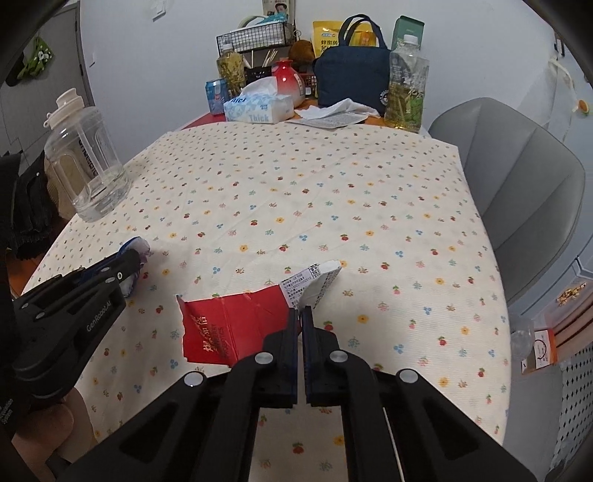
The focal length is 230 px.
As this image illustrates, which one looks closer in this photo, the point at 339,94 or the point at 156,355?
the point at 156,355

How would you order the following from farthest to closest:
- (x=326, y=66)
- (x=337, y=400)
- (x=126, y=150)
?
(x=126, y=150), (x=326, y=66), (x=337, y=400)

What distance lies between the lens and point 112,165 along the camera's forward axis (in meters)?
0.258

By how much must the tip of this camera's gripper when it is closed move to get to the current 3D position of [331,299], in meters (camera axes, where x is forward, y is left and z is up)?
(0.038, -0.025, 0.002)

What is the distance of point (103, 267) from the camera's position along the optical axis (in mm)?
118

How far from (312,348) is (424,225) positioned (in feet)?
0.638

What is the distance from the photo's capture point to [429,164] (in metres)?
0.304

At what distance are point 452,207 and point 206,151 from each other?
1.303 ft

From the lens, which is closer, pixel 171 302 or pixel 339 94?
pixel 171 302

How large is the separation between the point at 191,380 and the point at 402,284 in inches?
6.46

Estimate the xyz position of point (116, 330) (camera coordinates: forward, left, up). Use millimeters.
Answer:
(150, 163, -69)

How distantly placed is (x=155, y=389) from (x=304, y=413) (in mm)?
108

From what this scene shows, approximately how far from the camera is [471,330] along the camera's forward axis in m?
0.137

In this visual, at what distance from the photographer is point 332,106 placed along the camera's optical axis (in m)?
0.450

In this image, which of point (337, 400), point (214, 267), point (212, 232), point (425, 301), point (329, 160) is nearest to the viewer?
point (337, 400)

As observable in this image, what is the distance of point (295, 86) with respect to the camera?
45.5cm

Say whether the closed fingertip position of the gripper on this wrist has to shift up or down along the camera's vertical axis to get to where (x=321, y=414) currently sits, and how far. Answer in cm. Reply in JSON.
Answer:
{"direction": "down", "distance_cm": 6.2}

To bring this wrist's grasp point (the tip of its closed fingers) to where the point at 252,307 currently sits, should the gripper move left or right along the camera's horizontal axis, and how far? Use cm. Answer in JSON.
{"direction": "left", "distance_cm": 2.9}

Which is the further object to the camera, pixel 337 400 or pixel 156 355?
pixel 156 355

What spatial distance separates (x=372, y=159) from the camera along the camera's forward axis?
301mm

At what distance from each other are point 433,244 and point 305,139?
273 mm

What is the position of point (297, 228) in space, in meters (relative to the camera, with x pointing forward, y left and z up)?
(0.217, -0.001, 0.025)

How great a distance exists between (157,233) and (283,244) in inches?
5.94

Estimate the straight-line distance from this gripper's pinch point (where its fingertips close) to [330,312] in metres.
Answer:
0.040

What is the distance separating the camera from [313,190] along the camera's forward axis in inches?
10.04

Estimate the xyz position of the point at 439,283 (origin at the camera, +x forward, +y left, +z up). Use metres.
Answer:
(0.169, -0.124, -0.025)

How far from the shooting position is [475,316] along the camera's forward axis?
0.144 m
